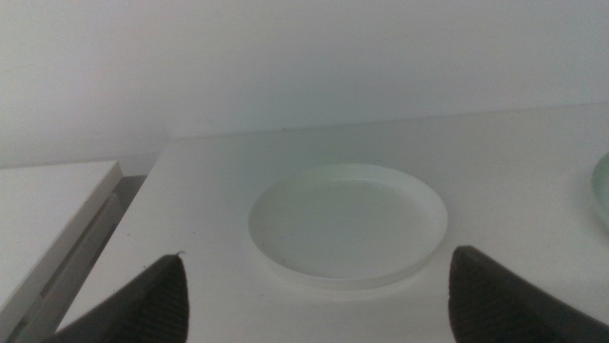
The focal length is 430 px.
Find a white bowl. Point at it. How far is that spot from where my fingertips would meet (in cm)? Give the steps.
Where the fingertips would meet: pixel (322, 277), depth: about 11.9 cm
White bowl: pixel (347, 222), depth: about 41.4 cm
Forward = object depth - fingertip depth = 41.4 - 11.9 = 29.5 cm
Right of the fingertips: about 3.3 cm
Down from the fingertips: about 1.8 cm
Total distance = sqrt(forward^2 + right^2 + down^2) = sqrt(29.5^2 + 3.3^2 + 1.8^2) = 29.7 cm
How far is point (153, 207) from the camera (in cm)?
47.3
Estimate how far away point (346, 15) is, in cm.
55.7
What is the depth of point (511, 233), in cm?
38.1
